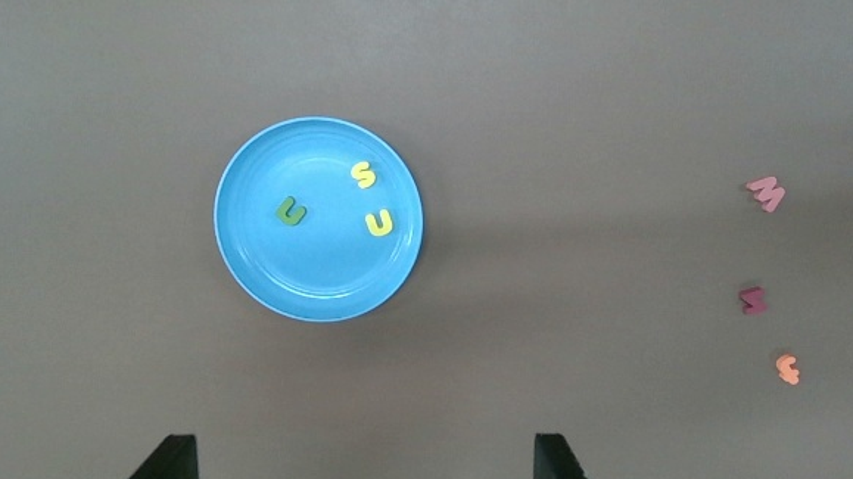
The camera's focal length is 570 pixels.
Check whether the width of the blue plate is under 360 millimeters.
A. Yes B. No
A
